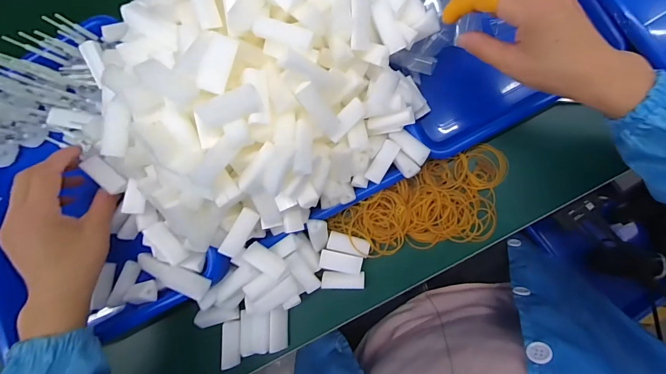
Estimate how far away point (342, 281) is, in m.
0.360
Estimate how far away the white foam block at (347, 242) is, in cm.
36.9
